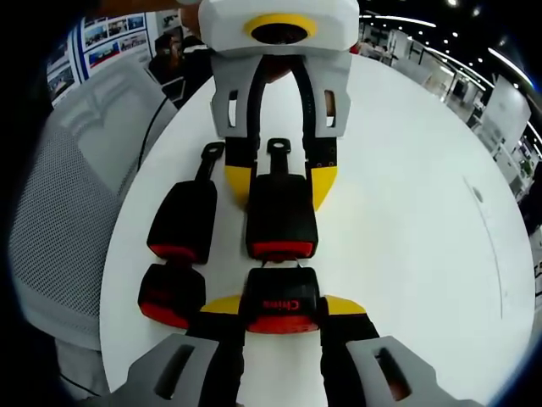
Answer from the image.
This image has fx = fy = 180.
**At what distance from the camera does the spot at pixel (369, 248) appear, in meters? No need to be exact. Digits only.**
0.15

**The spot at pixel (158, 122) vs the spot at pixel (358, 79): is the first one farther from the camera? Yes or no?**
No

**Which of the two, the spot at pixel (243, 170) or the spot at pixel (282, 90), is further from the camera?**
spot at pixel (282, 90)

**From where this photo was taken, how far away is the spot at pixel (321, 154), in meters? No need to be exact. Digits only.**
0.13

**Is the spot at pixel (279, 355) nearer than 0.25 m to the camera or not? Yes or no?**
Yes

